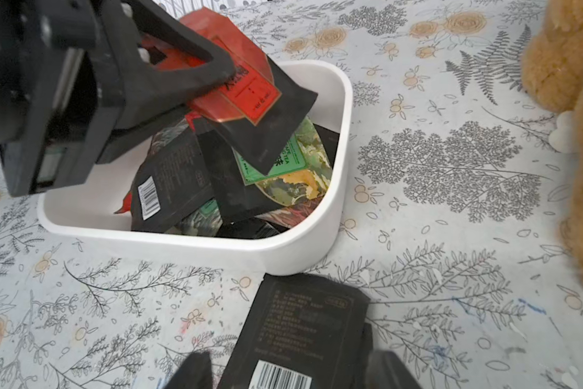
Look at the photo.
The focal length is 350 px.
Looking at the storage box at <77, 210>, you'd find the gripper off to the right in this shot.
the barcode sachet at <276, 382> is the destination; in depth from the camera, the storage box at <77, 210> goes closer
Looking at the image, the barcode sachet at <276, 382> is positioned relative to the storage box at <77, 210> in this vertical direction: down.
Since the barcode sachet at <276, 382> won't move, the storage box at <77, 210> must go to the right in the image to meet it.
